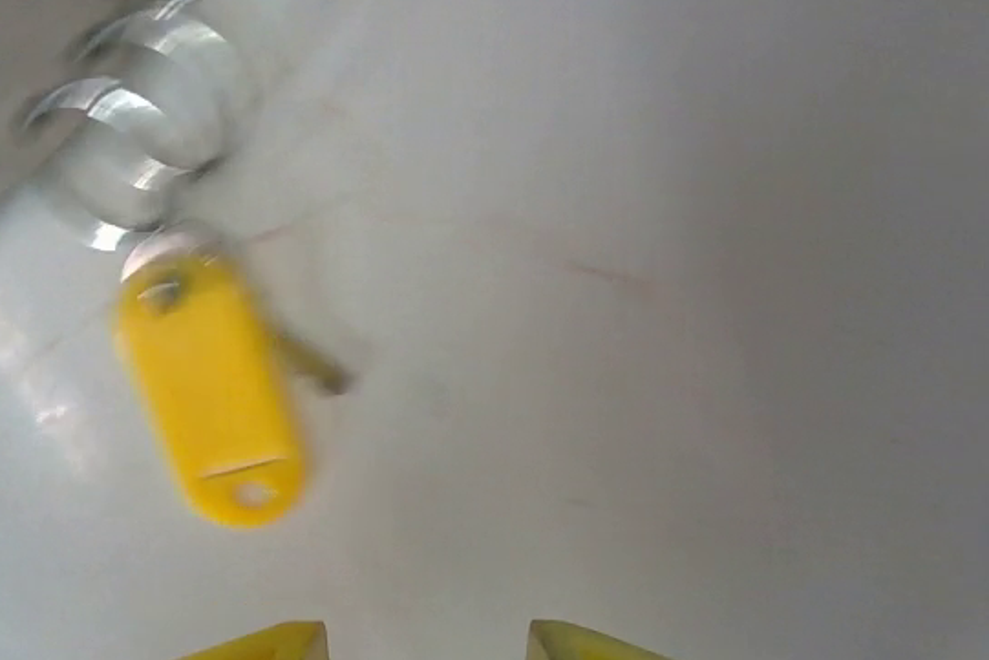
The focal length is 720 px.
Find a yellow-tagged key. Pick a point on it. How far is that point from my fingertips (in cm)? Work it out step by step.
Where the fingertips would meet: pixel (429, 657), depth: about 9.4 cm
Yellow-tagged key: pixel (196, 346), depth: about 11.4 cm
Forward = object depth - fingertip depth = 11.4 - 9.4 = 2.0 cm
Right of the fingertips: about -3.7 cm
Down from the fingertips: about -4.2 cm
Distance = sqrt(forward^2 + right^2 + down^2) = sqrt(2.0^2 + (-3.7)^2 + (-4.2)^2) = 5.9 cm
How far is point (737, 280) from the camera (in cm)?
12.7
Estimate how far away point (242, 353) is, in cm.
11.5
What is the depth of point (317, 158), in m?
0.110
